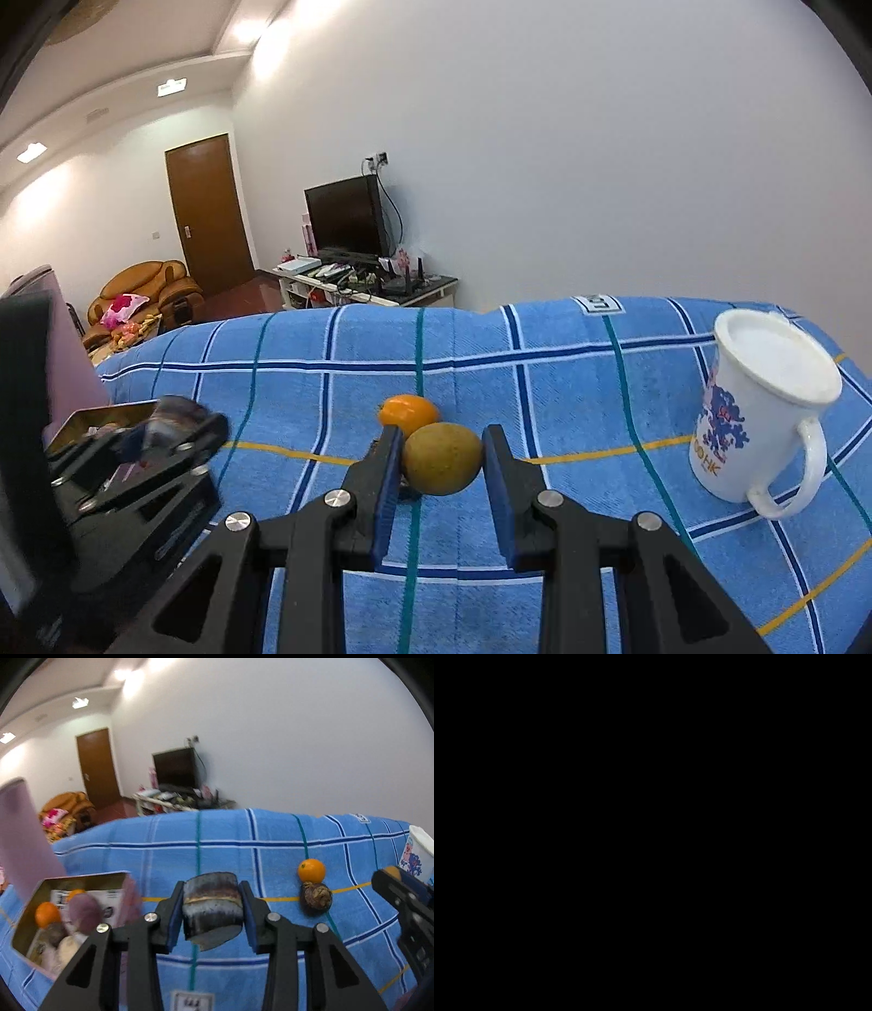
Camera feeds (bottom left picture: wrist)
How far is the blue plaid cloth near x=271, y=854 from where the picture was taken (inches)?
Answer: 8.7 in.
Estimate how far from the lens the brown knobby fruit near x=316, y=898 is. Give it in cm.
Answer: 15.1 cm.
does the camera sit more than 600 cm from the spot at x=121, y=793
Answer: No.
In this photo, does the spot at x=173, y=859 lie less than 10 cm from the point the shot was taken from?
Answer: No.
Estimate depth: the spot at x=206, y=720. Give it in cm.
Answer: 126.8 cm.
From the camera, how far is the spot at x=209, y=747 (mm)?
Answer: 1415 mm.
